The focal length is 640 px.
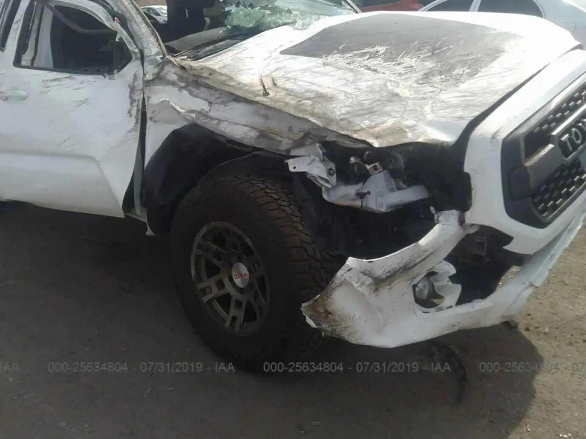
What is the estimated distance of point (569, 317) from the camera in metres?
3.69

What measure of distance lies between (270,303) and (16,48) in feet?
8.72

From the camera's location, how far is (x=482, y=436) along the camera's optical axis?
9.22 feet

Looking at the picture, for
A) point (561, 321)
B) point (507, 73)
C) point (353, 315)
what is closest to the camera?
point (353, 315)

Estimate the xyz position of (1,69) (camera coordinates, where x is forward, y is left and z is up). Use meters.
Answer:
(4.24, 1.99, 1.02)

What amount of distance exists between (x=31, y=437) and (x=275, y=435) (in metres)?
1.10

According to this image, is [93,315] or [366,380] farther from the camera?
[93,315]

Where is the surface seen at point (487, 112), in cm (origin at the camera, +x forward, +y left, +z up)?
(270, -80, 45)

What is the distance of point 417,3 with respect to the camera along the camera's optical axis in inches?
497

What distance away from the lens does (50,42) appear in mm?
4213

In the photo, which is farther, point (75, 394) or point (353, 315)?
point (75, 394)

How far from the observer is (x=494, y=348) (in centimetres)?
344

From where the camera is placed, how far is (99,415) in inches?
118

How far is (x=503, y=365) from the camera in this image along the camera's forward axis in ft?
10.8

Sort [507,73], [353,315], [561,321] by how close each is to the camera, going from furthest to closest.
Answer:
[561,321] > [507,73] > [353,315]

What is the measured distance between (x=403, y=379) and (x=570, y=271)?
1.63m

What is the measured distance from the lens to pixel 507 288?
2.81 m

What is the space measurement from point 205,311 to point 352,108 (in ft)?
4.26

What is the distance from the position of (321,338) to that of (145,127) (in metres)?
1.45

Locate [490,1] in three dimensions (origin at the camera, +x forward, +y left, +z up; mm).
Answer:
(9484, -2871, 3184)

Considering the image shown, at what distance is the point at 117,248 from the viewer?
191 inches

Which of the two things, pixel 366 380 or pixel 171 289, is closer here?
pixel 366 380

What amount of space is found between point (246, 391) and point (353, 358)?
2.03ft
